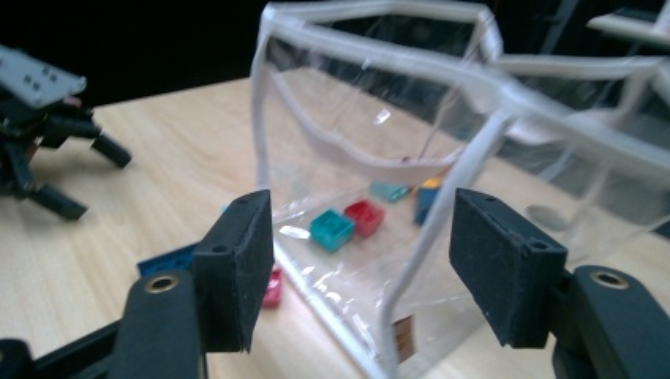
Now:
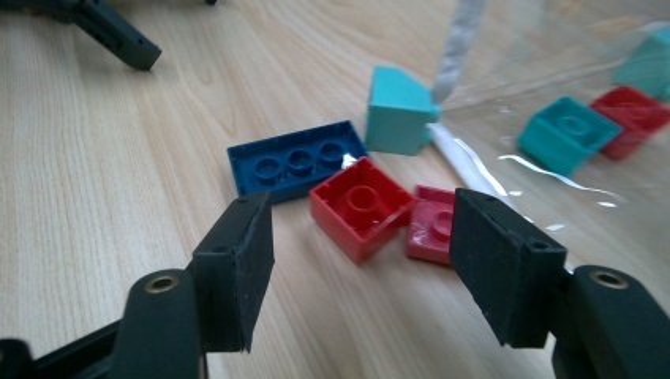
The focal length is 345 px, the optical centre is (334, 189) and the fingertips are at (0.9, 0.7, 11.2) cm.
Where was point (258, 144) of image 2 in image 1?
[155, 258]
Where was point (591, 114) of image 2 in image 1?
[342, 217]
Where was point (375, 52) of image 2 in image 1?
[233, 190]
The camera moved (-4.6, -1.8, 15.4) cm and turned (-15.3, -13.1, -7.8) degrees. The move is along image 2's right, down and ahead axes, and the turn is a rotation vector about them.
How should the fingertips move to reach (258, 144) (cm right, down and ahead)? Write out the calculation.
In image 1: (155, 258)
Lens distortion: small, but there's too little parallax to triangulate reliably
Depth by eye ~ 16.7 cm
Right of the camera = (x - centre x) * depth / focal length = (258 - 334) * 16.7 / 345 = -3.7 cm
Down from the camera = (y - centre y) * depth / focal length = (144 - 189) * 16.7 / 345 = -2.2 cm
From the fingertips = (right, down, depth) - fingertips = (-3.7, -2.2, 16.7) - (0.9, 0.7, 11.2) = (-4.6, -2.9, 5.5) cm
Between the fingers? no
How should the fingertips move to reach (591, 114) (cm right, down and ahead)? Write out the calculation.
In image 1: (342, 217)
Lens distortion: small
Corrected for the turn = (342, 217) rotated by (15.3, 13.1, 7.8) degrees = (426, 130)
Shift in x = 426 - 591 = -165 px
Pixels from centre = 426 - 334 = 92 px
Depth = (focal length * move right - pixels from centre * move ahead) / shift = (345 * (-4.6) - 92 * 15.4) / (-165) = (-1587 - 1416.8) / (-165) = -3003.8 / (-165) = 18.2 cm
Right of the camera = (x - centre x) * depth / focal length = (591 - 334) * 18.2 / 345 = 13.6 cm
Down from the camera = (y - centre y) * depth / focal length = (114 - 189) * 18.2 / 345 = -4.0 cm
From the fingertips = (right, down, depth) - fingertips = (13.6, -4.0, 18.2) - (0.9, 0.7, 11.2) = (12.7, -4.7, 7.0) cm
Between the fingers? no
